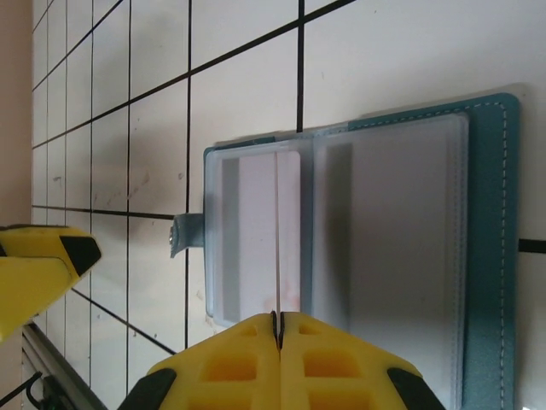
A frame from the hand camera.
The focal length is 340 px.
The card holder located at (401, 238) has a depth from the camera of 0.124 metres.
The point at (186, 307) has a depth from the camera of 0.235 metres.
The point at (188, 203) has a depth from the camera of 0.232 metres.
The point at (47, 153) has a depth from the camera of 0.514 metres.
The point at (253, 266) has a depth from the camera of 0.170 metres.
